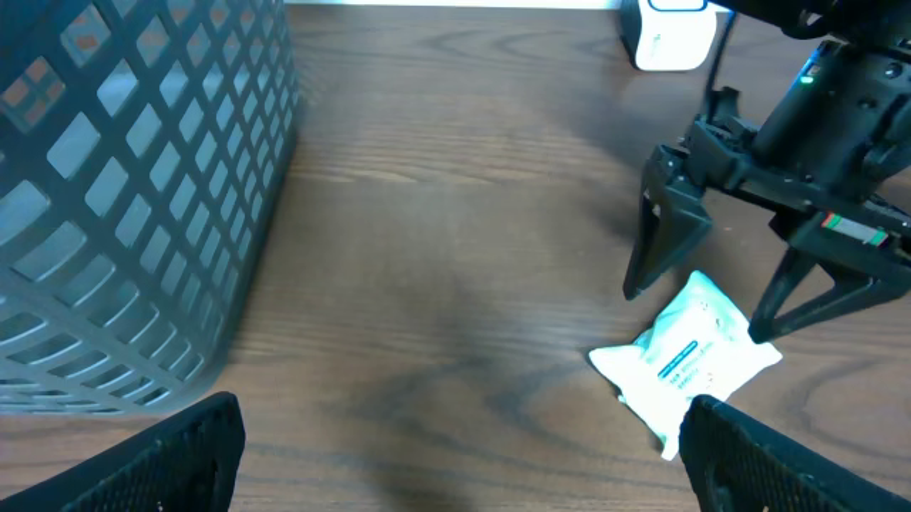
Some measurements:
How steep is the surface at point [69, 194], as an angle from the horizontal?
88 degrees.

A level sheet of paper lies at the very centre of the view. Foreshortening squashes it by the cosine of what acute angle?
35 degrees.

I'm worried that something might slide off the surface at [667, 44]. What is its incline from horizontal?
88 degrees.

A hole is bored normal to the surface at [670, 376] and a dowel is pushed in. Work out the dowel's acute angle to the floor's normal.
22 degrees.

